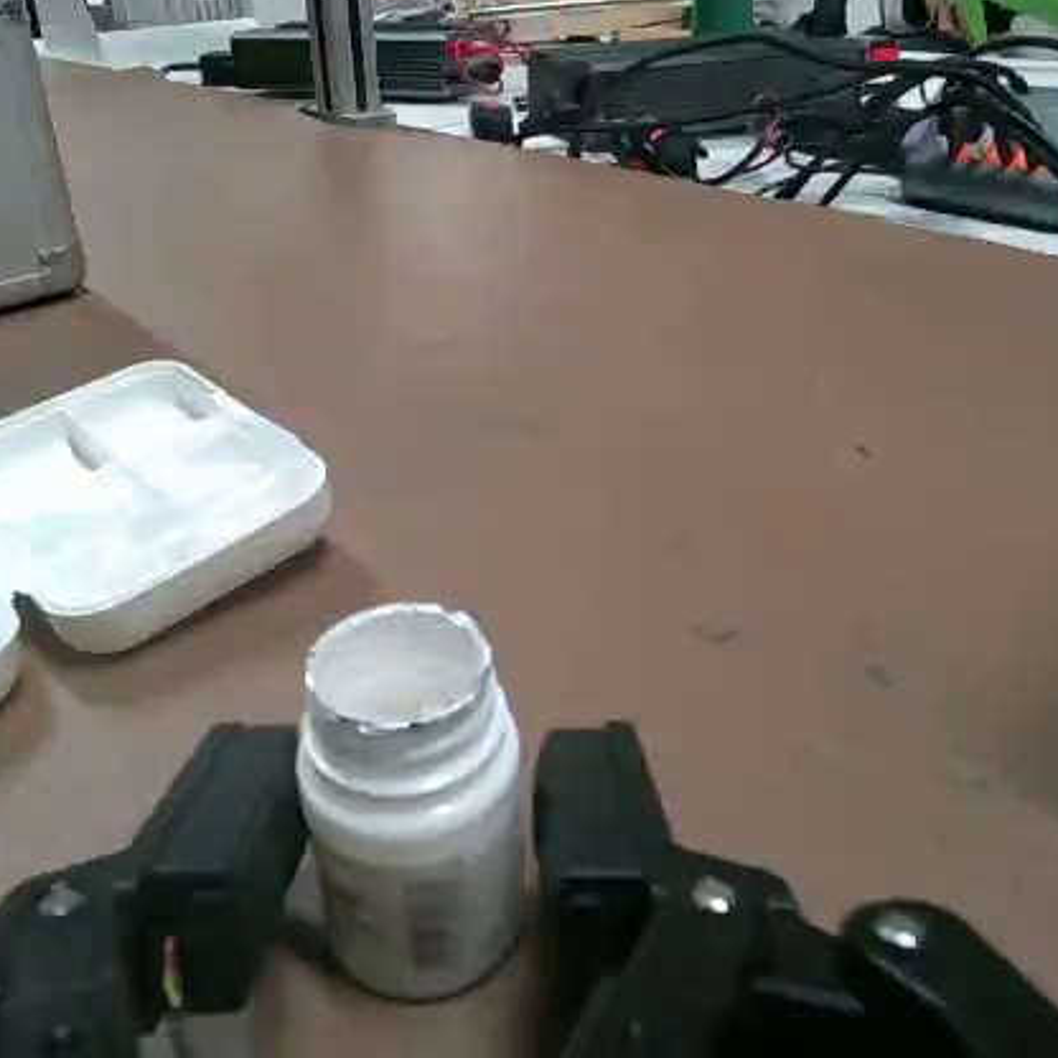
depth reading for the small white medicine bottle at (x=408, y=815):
5 inches
